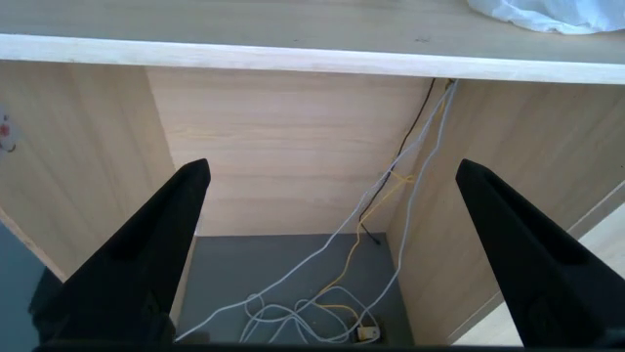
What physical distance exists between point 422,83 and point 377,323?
0.777 meters

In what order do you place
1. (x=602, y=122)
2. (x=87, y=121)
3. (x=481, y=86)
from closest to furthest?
1. (x=602, y=122)
2. (x=87, y=121)
3. (x=481, y=86)

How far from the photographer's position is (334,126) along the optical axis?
88.2 cm

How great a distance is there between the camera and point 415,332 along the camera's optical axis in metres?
1.039

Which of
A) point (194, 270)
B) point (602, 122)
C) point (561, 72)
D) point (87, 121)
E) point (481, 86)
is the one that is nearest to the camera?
point (561, 72)

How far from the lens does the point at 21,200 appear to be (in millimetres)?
386

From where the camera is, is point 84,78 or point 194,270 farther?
point 194,270

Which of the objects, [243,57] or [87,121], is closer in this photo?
[243,57]

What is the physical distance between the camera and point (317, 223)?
120.9cm

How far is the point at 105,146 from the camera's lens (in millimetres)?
560

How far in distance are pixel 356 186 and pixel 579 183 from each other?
2.110 ft

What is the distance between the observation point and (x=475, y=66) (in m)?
0.277

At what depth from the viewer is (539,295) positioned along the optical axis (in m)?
0.082

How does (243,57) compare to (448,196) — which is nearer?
(243,57)

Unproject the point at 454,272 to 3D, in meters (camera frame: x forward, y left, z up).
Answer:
(0.815, -0.373, -0.226)

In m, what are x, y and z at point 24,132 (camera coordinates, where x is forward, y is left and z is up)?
(0.387, 0.353, 0.065)

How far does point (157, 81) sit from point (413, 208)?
32.00 inches

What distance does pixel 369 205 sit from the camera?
1.150 meters

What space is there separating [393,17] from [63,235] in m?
0.526

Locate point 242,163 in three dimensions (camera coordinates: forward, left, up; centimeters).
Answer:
(95.1, 20.3, 6.2)

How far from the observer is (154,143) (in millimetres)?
770

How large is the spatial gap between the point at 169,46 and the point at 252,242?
3.357 ft

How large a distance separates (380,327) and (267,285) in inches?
16.18
